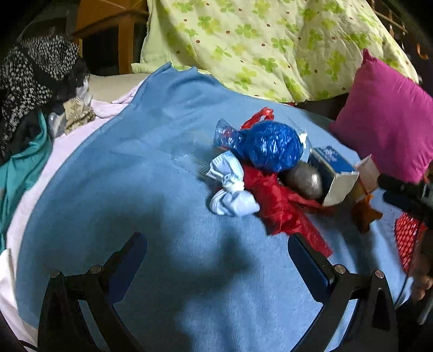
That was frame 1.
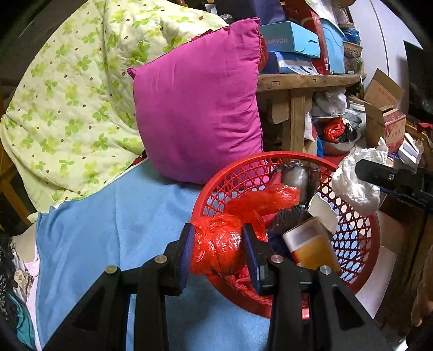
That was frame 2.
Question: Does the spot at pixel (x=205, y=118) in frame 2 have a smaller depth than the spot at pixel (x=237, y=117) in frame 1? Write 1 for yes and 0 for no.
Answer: 1

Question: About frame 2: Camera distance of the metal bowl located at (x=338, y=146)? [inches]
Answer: Approx. 36.8 in.

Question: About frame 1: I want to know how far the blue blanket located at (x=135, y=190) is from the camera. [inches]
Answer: Approx. 8.2 in.

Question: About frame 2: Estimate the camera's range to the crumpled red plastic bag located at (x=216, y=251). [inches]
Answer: Approx. 4.4 in.

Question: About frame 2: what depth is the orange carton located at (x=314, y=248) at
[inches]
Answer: Approx. 6.1 in.

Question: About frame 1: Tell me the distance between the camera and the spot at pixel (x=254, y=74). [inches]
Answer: Approx. 25.5 in.

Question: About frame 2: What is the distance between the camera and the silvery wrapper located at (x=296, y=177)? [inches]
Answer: Approx. 8.7 in.

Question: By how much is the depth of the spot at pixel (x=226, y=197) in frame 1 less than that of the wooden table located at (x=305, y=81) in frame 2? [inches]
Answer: 7.4 in.

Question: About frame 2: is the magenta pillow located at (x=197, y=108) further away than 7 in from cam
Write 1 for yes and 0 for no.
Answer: 1

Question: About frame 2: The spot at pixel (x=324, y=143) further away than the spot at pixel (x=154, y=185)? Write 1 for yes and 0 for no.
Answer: 1

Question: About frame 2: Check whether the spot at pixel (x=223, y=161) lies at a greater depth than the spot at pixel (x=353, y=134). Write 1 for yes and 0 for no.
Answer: 0

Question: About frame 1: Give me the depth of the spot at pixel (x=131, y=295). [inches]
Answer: Approx. 4.8 in.

